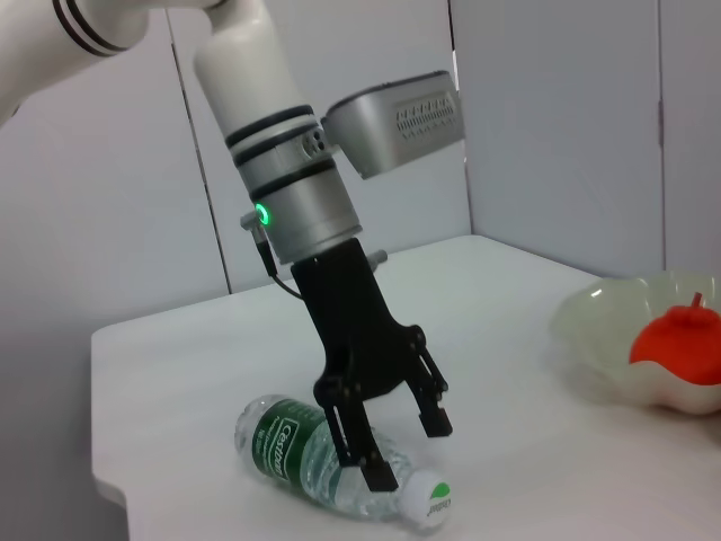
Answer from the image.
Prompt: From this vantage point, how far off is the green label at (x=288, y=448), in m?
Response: Depth: 0.473 m.

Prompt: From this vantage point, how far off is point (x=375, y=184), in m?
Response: Depth: 1.034 m.

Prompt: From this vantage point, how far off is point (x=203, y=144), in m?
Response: Depth: 0.927 m.

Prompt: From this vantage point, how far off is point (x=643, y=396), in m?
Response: Depth: 0.527 m.

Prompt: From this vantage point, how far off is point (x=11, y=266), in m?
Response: Depth: 0.874 m.

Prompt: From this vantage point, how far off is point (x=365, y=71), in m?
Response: Depth: 0.986 m.

